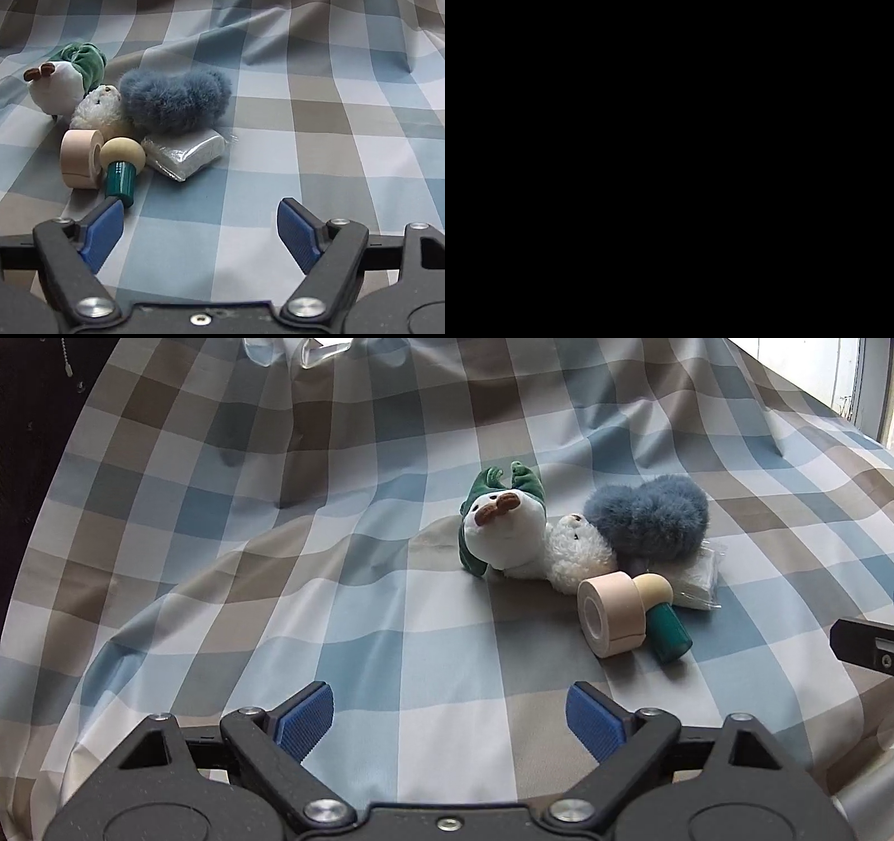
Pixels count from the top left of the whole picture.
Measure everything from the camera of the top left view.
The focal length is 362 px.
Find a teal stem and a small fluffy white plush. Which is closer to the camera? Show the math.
Teal stem: pixel (121, 169), depth ≈ 27.3 cm
Small fluffy white plush: pixel (102, 107), depth ≈ 31.8 cm
Comparison: 27.3 < 31.8
Closer: teal stem
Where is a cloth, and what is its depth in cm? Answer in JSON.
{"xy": [339, 112], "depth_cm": 38.0}
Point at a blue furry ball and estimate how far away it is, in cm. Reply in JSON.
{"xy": [177, 100], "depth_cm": 29.2}
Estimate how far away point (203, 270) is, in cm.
22.7
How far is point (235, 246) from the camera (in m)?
0.242
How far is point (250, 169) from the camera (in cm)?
30.6
